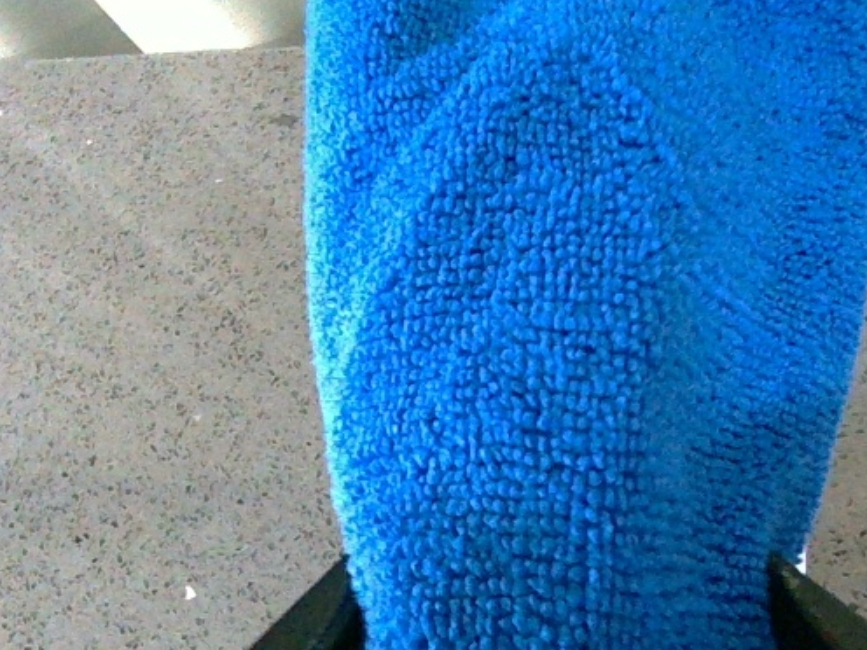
Q: how far are the fingertips from the towel @ column 579, row 346?
=> The gap from the gripper tips to the towel @ column 579, row 346 is around 40 millimeters.
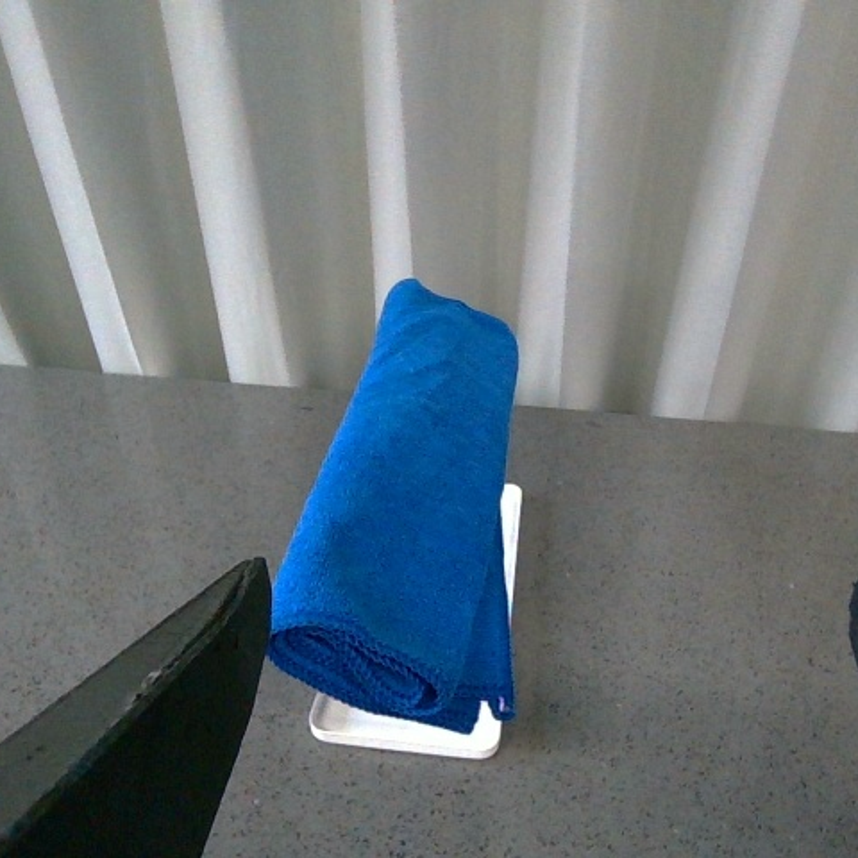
Q: how far are the fingertips from the towel @ column 412, row 481?
=> The gap from the gripper tips to the towel @ column 412, row 481 is around 237 millimeters.
